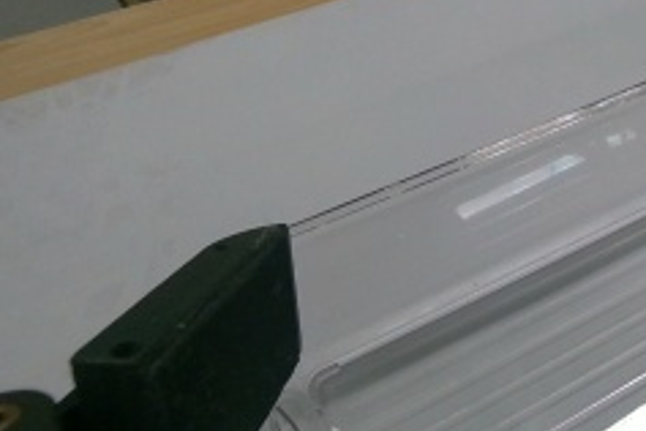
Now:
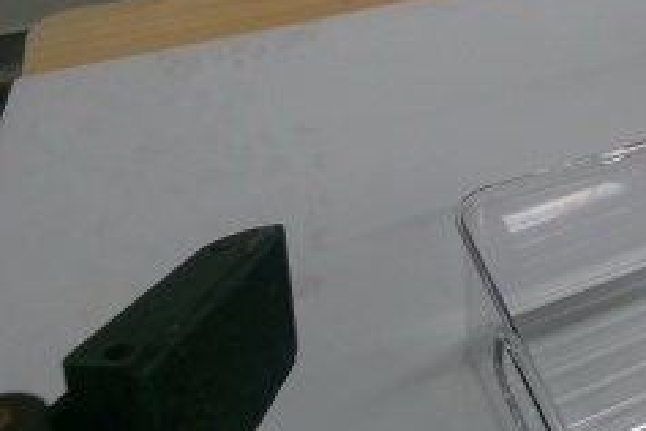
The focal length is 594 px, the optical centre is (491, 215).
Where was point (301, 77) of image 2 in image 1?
[152, 114]
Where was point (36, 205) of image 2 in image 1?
out of view
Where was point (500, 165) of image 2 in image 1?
[357, 188]
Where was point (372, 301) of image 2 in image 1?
hidden
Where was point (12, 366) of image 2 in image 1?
out of view
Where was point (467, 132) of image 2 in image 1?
[325, 155]
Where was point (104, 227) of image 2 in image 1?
out of view
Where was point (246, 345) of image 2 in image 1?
on the gripper
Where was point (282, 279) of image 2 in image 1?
on the gripper
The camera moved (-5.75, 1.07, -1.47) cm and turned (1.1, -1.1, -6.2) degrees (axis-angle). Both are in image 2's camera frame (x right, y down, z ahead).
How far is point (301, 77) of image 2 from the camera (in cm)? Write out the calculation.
In image 1: (152, 114)
Lens distortion: small
Without the rotation = (152, 114) rotated by (-1.1, 1.1, 6.2) degrees = (180, 92)
Parallax in x = 180 − 301 = -121 px
Pixels from centre = 180 − 491 = -311 px
Depth = (focal length × move right − pixels from centre × move ahead) ÷ parallax = (594 × (-5.75) − (-311) × (-1.47)) ÷ (-121) = (-3415.5 − 457.17) ÷ (-121) = -3872.67 ÷ (-121) = 32.0 cm
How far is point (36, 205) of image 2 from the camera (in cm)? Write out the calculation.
In image 1: out of view, so can't triangulate
Depth ≈ 25.9 cm
